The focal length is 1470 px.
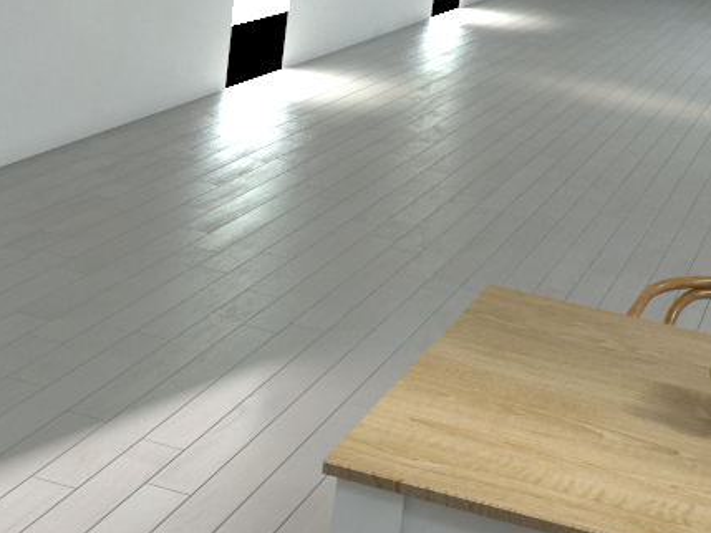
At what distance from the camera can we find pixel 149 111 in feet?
25.4

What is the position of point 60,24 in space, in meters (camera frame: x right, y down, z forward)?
(-1.33, -1.10, 6.71)

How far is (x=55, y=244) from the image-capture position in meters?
5.65

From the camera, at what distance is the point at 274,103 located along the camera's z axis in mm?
8389

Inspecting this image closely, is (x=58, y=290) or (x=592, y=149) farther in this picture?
(x=592, y=149)

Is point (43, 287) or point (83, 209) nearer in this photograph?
point (43, 287)

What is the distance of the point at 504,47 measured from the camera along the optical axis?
11.3 metres

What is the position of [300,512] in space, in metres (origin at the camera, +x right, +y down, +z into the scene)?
(-0.14, 0.63, 3.88)

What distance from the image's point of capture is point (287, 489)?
3.99m

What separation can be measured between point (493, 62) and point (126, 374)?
6.50 m

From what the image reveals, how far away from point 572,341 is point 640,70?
8431 mm

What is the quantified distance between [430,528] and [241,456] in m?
1.83

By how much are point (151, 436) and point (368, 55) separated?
635 centimetres

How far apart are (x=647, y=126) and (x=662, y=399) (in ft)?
21.5

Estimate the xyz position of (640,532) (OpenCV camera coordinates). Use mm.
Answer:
(433, 403, 2245)

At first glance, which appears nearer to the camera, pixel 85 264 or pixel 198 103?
pixel 85 264

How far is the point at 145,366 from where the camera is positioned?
4.65m

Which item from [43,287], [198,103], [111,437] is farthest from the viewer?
[198,103]

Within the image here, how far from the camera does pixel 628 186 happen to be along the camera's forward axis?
7.56 meters

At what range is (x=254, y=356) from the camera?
4825mm

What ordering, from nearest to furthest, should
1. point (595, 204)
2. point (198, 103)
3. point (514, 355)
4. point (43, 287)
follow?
1. point (514, 355)
2. point (43, 287)
3. point (595, 204)
4. point (198, 103)

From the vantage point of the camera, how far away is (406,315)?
535 cm

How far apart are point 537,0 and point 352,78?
538cm
